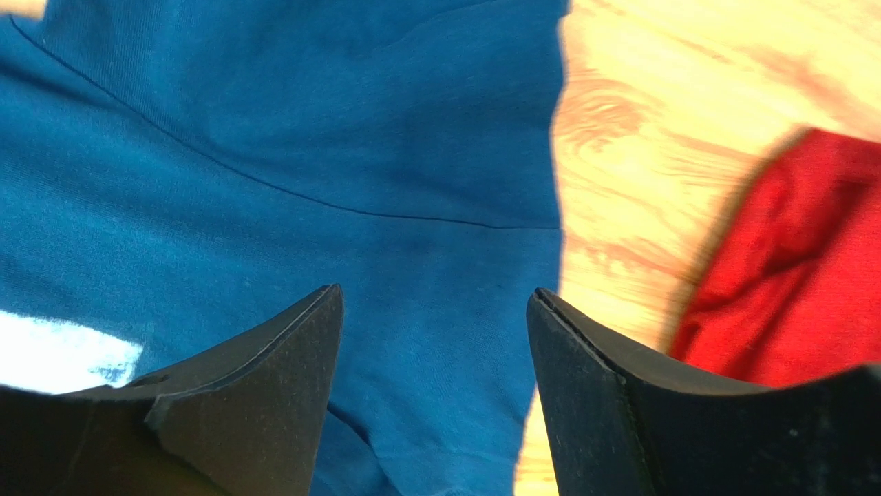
Question: which way to nudge the arm for the navy cloth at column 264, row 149, left or right
[1] right
[2] left
Answer: 2

Question: What is the depth gap between the gripper fingertips and the navy cloth, along the approach direction only?
[1] 0.04 meters
[2] 0.06 meters
[3] 0.09 meters
Answer: 2

